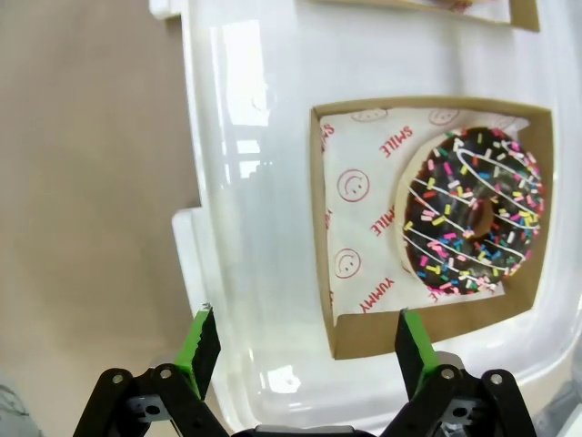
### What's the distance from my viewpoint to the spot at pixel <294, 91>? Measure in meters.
Approx. 0.160 m

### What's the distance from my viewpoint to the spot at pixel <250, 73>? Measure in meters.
Approx. 0.156 m

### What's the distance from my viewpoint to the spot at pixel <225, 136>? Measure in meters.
Approx. 0.163 m

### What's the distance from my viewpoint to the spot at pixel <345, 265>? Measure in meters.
Approx. 0.188 m

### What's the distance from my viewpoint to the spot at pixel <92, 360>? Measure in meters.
Approx. 0.204 m

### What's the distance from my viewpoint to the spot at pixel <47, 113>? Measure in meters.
Approx. 0.155 m

